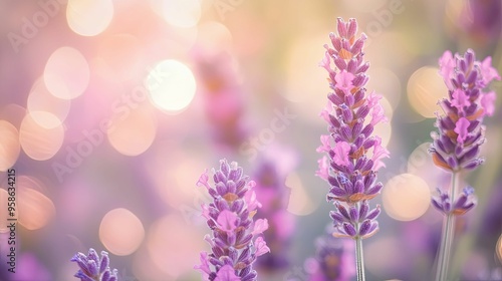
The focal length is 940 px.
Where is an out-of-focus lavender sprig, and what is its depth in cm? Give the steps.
Location: (275, 207)
Opposite edges: (274, 148), (276, 270)
Apparent span = √((276 - 274)² + (270 - 148)²) = 122 px
Actual span ≈ 4.3 cm
Depth = focal length × actual span / apparent span = 940 × 4.3 / 122 = 33.1 cm
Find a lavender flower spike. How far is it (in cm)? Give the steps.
Location: (349, 130)
Opposite edges: (347, 22), (353, 237)
Apparent span = √((353 - 347)² + (237 - 22)²) = 215 px
Actual span ≈ 6.0 cm
Depth = focal length × actual span / apparent span = 940 × 6.0 / 215 = 26.2 cm
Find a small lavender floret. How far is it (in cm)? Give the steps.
Location: (458, 203)
Opposite edges: (433, 204), (475, 200)
Apparent span = √((475 - 433)² + (204 - 200)²) = 42 px
Actual span ≈ 1.2 cm
Depth = focal length × actual span / apparent span = 940 × 1.2 / 42 = 26.9 cm
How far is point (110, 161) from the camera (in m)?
0.457
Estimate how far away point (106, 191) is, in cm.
45.6
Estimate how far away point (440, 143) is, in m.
0.273
